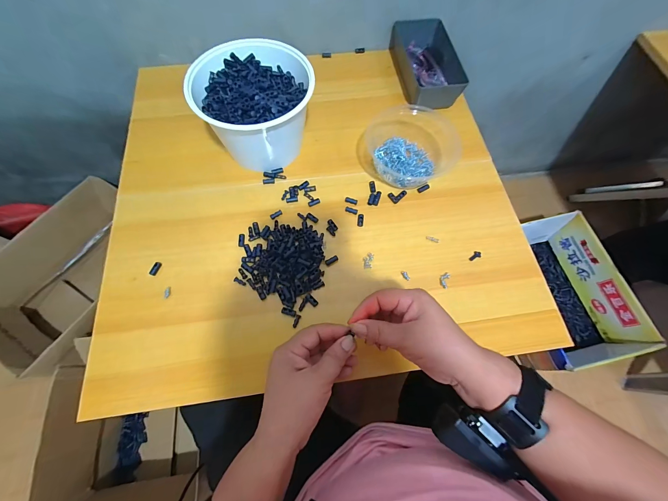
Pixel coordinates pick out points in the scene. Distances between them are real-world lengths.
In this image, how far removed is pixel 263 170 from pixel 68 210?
0.703 meters

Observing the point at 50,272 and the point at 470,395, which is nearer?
the point at 470,395

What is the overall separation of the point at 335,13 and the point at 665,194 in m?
0.861

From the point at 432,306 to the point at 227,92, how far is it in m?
0.397

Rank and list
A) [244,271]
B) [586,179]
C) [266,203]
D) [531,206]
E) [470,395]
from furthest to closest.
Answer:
[586,179]
[531,206]
[266,203]
[244,271]
[470,395]

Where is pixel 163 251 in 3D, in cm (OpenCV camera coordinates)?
(-24.1, 0.1, 41.0)

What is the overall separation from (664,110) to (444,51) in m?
0.962

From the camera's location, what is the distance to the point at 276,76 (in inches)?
17.18

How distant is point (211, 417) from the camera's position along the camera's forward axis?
0.411 metres

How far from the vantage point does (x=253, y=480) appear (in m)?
0.234

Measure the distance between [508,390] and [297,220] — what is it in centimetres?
31.6

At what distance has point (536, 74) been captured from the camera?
0.680 metres

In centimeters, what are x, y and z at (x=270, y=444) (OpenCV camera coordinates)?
(-5.3, 16.3, 24.4)

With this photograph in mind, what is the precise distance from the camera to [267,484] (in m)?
0.233

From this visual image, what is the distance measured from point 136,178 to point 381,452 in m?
0.507

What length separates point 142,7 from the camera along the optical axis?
469 mm

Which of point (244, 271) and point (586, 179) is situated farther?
point (586, 179)

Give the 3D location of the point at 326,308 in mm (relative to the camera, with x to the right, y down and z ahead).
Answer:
(-9, 77, 380)

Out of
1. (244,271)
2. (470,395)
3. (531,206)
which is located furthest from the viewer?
(531,206)

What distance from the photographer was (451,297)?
0.386 metres

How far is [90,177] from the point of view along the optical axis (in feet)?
2.520

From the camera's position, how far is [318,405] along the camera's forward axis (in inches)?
10.38

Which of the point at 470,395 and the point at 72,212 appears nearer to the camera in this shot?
the point at 470,395
